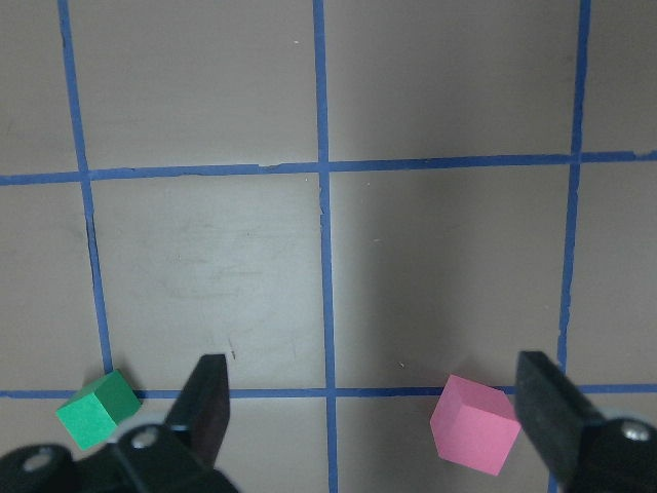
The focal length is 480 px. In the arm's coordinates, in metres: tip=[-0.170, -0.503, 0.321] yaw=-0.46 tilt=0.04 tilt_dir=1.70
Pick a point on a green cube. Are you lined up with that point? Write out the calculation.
Green cube: at (94, 411)
Going straight down, the gripper lands at: (362, 228)
Error right in the image ≈ -0.264 m
Error up in the image ≈ -0.171 m
Image right, in the arm's axes = (cos(yaw), sin(yaw)) = (cos(-0.46), sin(-0.46)) = (0.896, -0.444)
Image up, in the arm's axes = (-sin(yaw), cos(yaw)) = (0.444, 0.896)
Move = error right × image right + error up × image up = -0.264 × (0.896, -0.444) + (-0.171) × (0.444, 0.896) = (-0.312, -0.036) m
Target = tip + move = (-0.170, -0.503) + (-0.312, -0.036) = (-0.482, -0.539) m
Length of the move = √((-0.312)² + (-0.036)²) = 0.314 m
Lined up (within 0.02 m)? 0.314 ≥ 0.02, so no
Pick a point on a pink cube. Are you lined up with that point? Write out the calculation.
Pink cube: at (475, 426)
Going straight down, the gripper lands at: (362, 228)
Error right in the image ≈ 0.103 m
Error up in the image ≈ -0.178 m
Image right, in the arm's axes = (cos(yaw), sin(yaw)) = (cos(-0.46), sin(-0.46)) = (0.896, -0.444)
Image up, in the arm's axes = (-sin(yaw), cos(yaw)) = (0.444, 0.896)
Move = error right × image right + error up × image up = 0.103 × (0.896, -0.444) + (-0.178) × (0.444, 0.896) = (0.013, -0.205) m
Target = tip + move = (-0.170, -0.503) + (0.013, -0.205) = (-0.157, -0.708) m
Length of the move = √(0.013² + (-0.205)²) = 0.205 m
Lined up (within 0.02 m)? 0.205 ≥ 0.02, so no
